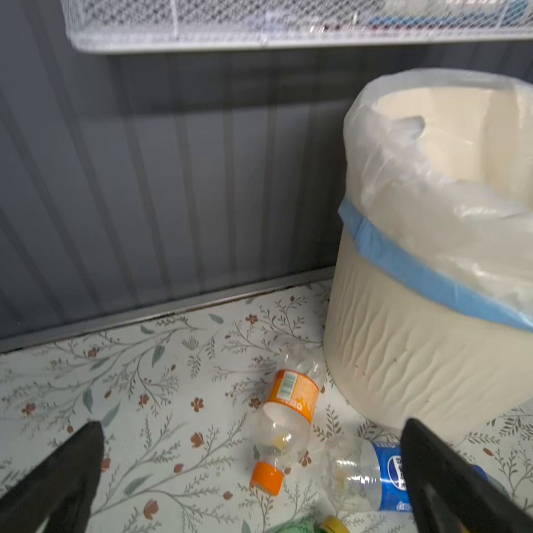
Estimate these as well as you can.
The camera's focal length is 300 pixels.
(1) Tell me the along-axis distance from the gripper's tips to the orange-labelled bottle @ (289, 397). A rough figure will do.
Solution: 7in
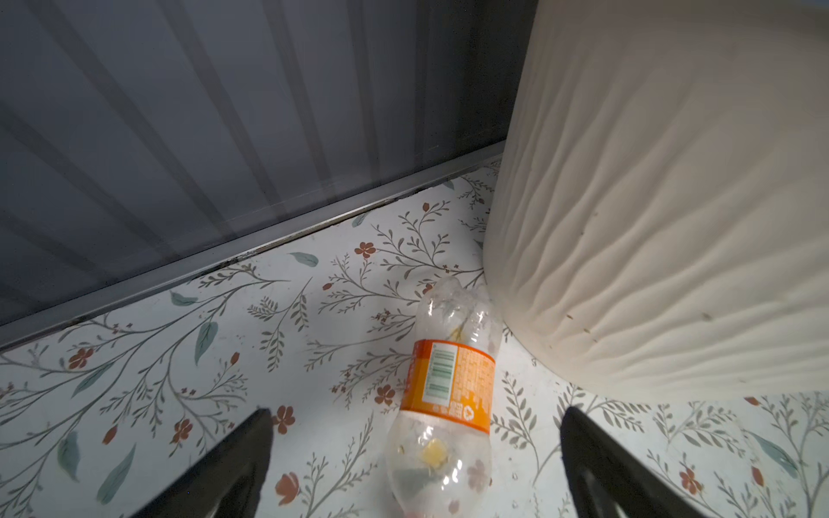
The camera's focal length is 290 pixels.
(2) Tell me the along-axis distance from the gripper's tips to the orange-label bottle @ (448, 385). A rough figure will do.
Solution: 2in
